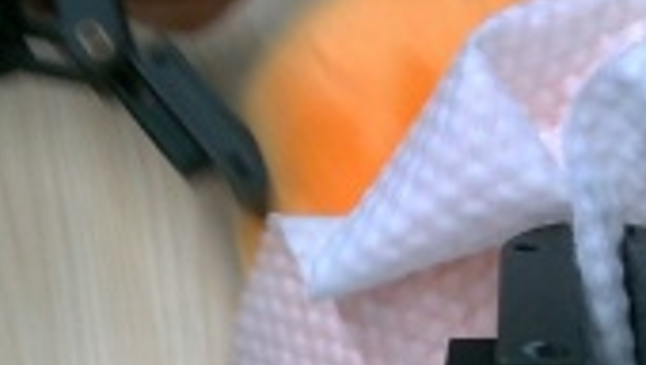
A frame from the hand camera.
The depth at the white wipe at pixel <621, 176> is 101 millimeters.
In this photo, of the point at <146, 287> and the point at <195, 108>, the one closer to the camera is the point at <195, 108>.
The depth of the point at <397, 325> is 122 millimeters.
The point at <549, 199> appears at a camera distance of 100 millimeters.
Between the point at <469, 287> and the point at <96, 306>, the one that lies farther from the camera is the point at <96, 306>.
The camera's distance to the point at <123, 351> comes out to 237 millimeters.
The 3D distance between the white wipe at pixel <621, 176> and the point at <123, 351> comes to 169 millimeters.
